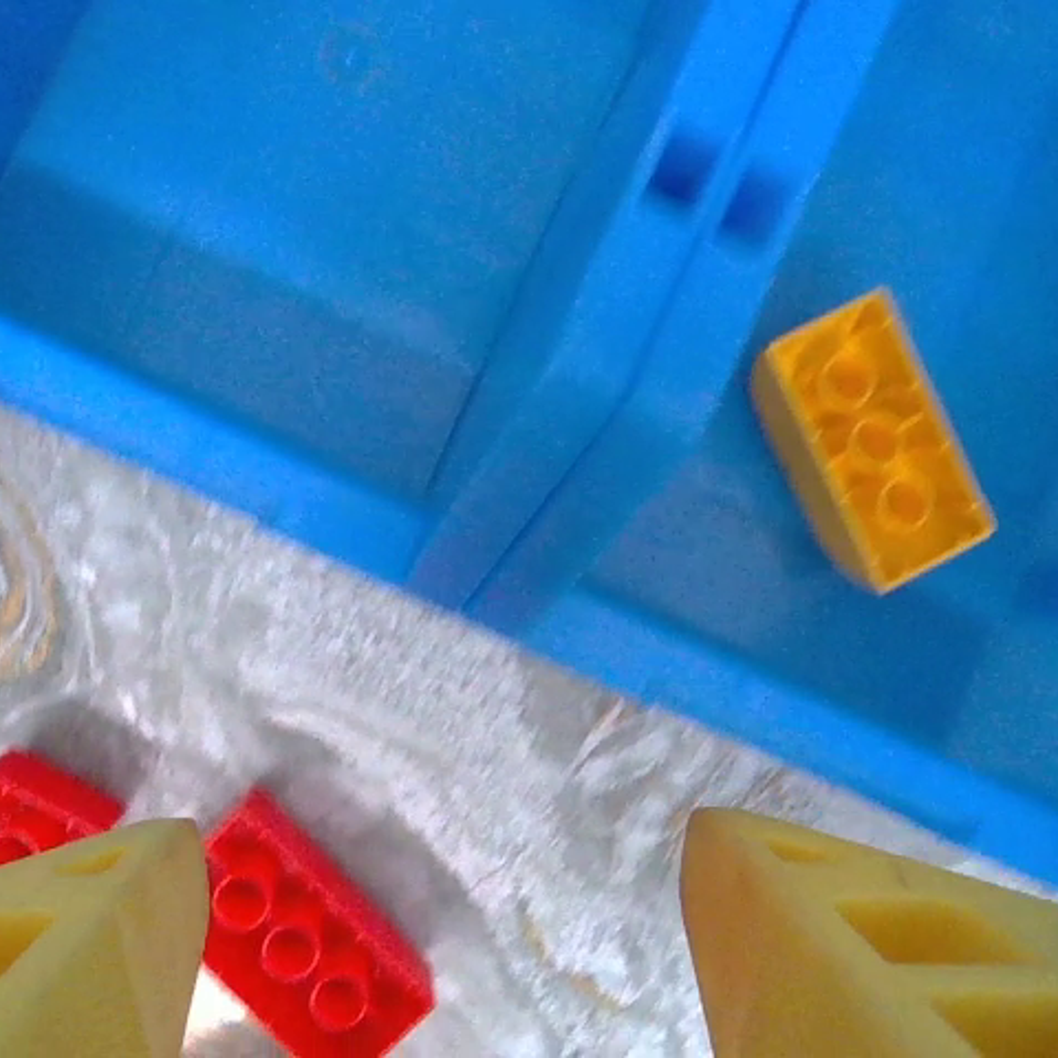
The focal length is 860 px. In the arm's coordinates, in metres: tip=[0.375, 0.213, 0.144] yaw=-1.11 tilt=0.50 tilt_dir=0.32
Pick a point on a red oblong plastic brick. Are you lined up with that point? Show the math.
Red oblong plastic brick: at (298, 946)
Going straight down, the gripper lands at: (405, 700)
Gap right in the picture ≈ -0.026 m
Gap up in the picture ≈ -0.054 m
Picture right, in the arm's axes = (cos(yaw), sin(yaw)) = (cos(-1.11), sin(-1.11)) = (0.445, -0.896)
Picture up, in the arm's axes = (-sin(yaw), cos(yaw)) = (0.896, 0.445)
Move = gap right × picture right + gap up × picture up = -0.026 × (0.445, -0.896) + (-0.054) × (0.896, 0.445) = (-0.060, -0.001) m
New position = tip + move = (0.375, 0.213) + (-0.060, -0.001) = (0.315, 0.212) m
Length of the move = √((-0.060)² + (-0.001)²) = 0.060 m
Lined up (within 0.02 m)? 0.060 ≥ 0.02, so no
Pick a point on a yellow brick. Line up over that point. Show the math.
Yellow brick: at (854, 417)
Going straight down, the gripper lands at: (405, 700)
Gap right in the picture ≈ 0.107 m
Gap up in the picture ≈ 0.066 m
Picture right, in the arm's axes = (cos(yaw), sin(yaw)) = (cos(-1.11), sin(-1.11)) = (0.445, -0.896)
Picture up, in the arm's axes = (-sin(yaw), cos(yaw)) = (0.896, 0.445)
Move = gap right × picture right + gap up × picture up = 0.107 × (0.445, -0.896) + 0.066 × (0.896, 0.445) = (0.107, -0.067) m
New position = tip + move = (0.375, 0.213) + (0.107, -0.067) = (0.482, 0.146) m
Length of the move = √(0.107² + (-0.067)²) = 0.126 m
Lined up to begin with (within 0.02 m)? 0.126 ≥ 0.02, so no
